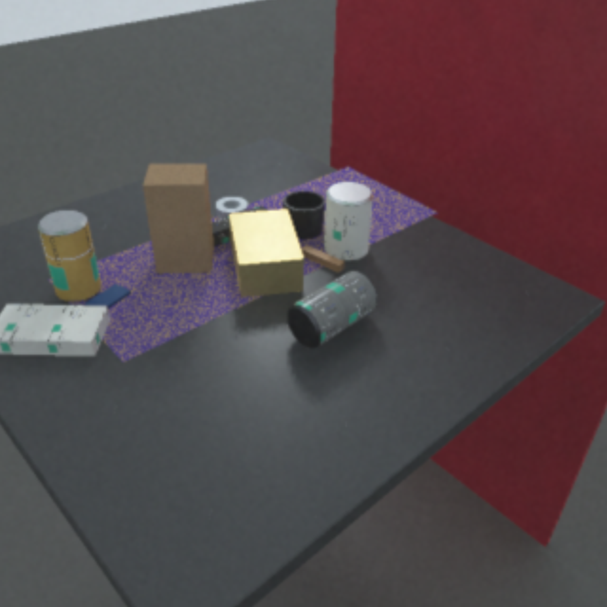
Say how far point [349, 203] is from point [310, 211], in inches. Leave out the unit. 4.1
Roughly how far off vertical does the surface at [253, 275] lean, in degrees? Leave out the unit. 0
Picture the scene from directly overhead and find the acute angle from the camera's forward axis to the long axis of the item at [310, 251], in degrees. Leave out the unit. 52
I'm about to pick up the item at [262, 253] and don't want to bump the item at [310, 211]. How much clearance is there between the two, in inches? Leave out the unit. 0.4
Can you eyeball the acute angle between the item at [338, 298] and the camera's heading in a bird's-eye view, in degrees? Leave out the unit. 45
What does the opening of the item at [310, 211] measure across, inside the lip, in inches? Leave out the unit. 2.6
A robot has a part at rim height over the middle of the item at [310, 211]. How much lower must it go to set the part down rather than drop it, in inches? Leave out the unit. 2.2
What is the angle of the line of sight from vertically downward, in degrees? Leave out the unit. 52
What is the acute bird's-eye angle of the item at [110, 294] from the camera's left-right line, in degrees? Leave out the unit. 56
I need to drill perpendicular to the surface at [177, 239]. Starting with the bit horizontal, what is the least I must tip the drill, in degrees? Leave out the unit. 0
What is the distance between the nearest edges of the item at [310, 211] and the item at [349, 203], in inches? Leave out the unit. 0.9
